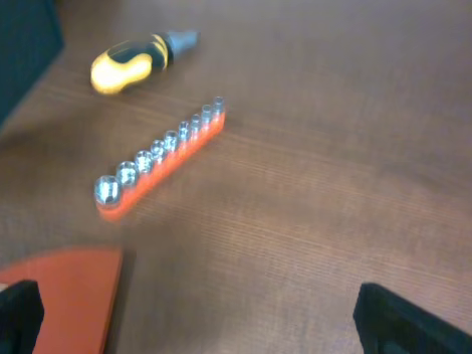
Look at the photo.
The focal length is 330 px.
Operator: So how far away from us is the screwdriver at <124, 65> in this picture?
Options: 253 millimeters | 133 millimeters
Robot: 253 millimeters
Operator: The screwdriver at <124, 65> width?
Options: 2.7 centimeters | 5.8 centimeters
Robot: 2.7 centimeters
